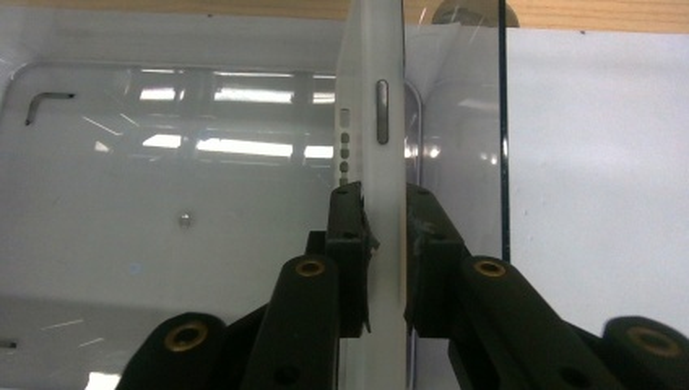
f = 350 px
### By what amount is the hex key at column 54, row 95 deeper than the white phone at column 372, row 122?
Something like 107 millimetres.

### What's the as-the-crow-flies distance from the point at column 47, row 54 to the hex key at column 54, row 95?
About 25 millimetres, straight-line.

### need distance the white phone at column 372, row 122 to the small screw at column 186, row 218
128 millimetres or so.

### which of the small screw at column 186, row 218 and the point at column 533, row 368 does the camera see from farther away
The small screw at column 186, row 218 is more distant.

